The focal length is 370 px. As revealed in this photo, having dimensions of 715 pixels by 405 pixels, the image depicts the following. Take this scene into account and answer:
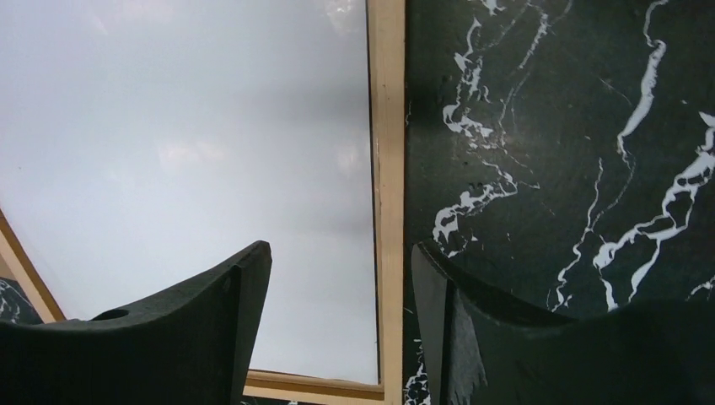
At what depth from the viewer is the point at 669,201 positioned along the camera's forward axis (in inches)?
8.60

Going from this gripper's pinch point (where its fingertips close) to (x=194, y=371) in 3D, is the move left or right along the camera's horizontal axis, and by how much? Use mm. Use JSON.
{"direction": "left", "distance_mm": 28}

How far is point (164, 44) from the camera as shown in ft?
0.73

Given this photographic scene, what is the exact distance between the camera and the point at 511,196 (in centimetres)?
23.3

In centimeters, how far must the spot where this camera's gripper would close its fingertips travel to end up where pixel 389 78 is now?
9.8

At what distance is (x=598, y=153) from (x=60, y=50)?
34.3cm

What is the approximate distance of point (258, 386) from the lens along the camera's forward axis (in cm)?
34.3

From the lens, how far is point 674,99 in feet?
0.63

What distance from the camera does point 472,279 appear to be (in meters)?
0.10

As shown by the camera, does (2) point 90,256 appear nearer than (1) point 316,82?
No

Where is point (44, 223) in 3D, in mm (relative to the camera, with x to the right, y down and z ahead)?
(-272, 15, 313)

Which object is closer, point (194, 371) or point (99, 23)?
point (194, 371)

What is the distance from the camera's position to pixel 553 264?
25.2cm

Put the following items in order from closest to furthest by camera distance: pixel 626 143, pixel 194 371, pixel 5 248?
pixel 194 371
pixel 626 143
pixel 5 248

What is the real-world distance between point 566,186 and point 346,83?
5.84 inches

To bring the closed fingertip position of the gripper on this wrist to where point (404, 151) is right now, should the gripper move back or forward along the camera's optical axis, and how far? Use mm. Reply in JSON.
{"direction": "forward", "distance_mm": 63}

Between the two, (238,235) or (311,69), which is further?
(238,235)

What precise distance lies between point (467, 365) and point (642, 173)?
20.6cm

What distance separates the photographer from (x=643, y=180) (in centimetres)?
21.5

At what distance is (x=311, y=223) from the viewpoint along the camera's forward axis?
10.53 inches

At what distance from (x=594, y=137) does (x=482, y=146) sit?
0.202 feet

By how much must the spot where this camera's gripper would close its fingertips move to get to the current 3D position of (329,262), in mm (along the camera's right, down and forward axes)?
(-14, 26, 133)

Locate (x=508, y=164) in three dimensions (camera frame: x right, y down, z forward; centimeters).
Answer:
(9.2, -2.6, 22.4)

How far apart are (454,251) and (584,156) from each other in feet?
0.33

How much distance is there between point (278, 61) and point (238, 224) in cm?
12.6

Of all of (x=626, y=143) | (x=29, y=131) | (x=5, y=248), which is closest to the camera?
(x=626, y=143)

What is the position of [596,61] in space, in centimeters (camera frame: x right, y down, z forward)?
(12.5, -7.6, 19.0)
